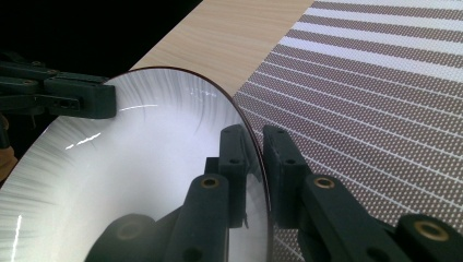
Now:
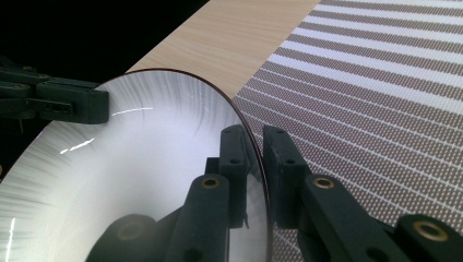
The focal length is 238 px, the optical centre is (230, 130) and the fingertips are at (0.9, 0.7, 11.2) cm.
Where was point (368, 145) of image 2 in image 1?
[370, 139]
